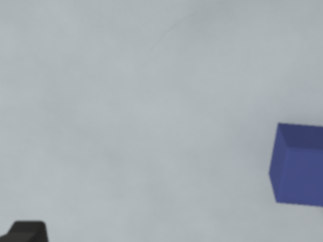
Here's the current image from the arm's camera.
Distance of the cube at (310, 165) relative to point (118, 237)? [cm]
13.4
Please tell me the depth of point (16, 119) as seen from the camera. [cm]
22.7
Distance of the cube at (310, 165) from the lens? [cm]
18.2
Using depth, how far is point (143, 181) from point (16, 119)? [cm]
8.2
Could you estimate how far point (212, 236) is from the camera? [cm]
24.4
